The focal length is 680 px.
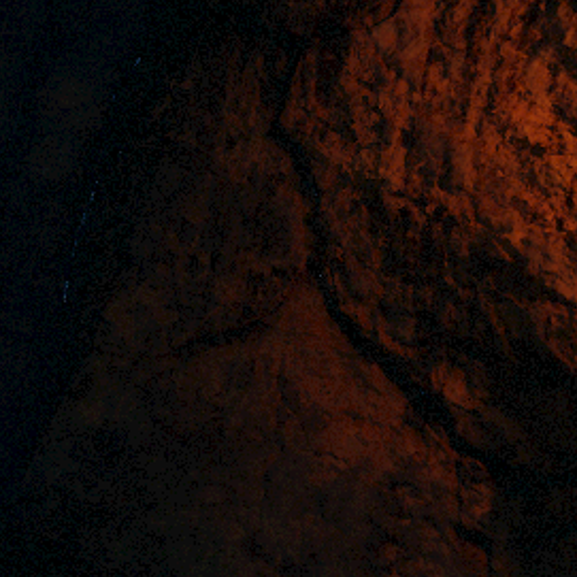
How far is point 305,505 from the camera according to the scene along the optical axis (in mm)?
3745

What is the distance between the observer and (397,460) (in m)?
3.67

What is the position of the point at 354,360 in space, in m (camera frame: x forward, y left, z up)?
(3.80, -0.35, -0.37)

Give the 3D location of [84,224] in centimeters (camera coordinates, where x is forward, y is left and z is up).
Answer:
(454, 139, 45)

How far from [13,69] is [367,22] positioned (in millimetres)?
2362

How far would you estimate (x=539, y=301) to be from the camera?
3233 mm

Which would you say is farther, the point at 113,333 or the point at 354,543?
the point at 113,333

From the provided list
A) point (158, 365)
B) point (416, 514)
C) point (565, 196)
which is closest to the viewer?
point (565, 196)

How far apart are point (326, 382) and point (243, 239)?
930 millimetres

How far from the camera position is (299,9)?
3.85m

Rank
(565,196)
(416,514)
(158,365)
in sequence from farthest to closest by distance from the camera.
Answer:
1. (158,365)
2. (416,514)
3. (565,196)

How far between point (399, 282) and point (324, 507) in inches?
48.5

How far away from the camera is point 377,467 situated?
3.69 metres

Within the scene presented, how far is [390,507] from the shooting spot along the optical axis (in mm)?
3657

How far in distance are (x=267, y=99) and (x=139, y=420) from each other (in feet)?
6.46

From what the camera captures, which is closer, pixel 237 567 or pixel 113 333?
pixel 237 567

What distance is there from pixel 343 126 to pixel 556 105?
109 cm

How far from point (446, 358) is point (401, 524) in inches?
33.9

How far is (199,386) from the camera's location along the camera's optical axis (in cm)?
388

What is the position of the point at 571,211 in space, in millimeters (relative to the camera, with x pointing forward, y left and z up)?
(3185, -1296, 368)

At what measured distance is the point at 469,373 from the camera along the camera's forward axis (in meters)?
3.50

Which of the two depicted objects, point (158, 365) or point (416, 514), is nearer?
point (416, 514)

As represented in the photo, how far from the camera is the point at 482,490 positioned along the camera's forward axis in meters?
3.55
